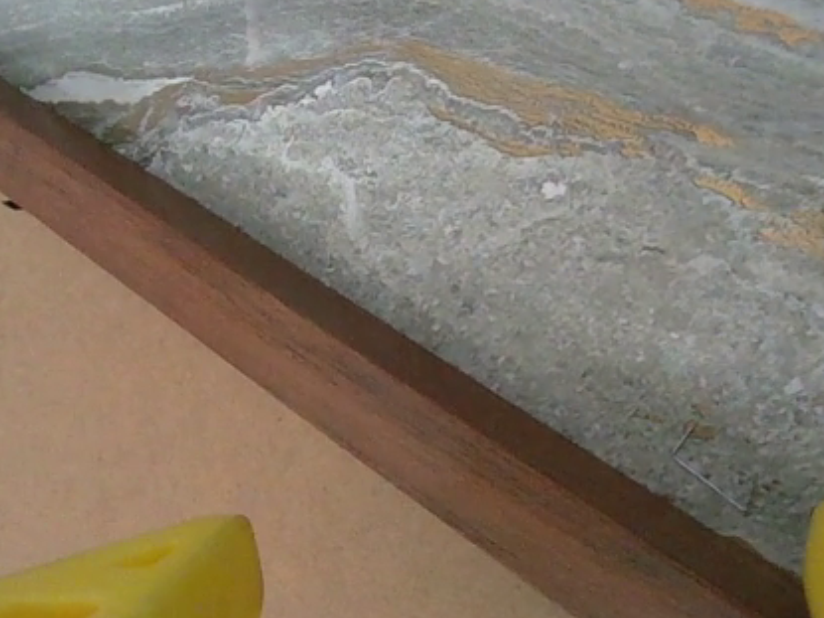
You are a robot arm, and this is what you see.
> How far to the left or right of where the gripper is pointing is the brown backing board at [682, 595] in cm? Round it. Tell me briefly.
2 centimeters to the right or so.
